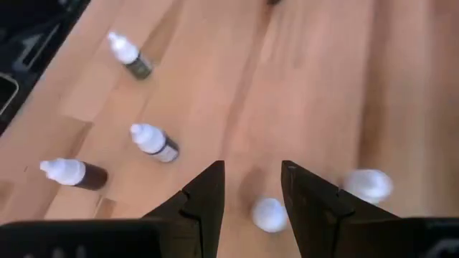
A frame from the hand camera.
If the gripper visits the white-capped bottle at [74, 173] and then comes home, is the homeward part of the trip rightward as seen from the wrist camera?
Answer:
yes
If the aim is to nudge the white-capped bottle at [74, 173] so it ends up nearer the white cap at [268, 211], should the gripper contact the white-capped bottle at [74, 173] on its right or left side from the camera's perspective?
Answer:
left
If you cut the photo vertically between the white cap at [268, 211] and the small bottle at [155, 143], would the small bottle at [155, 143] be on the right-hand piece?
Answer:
no
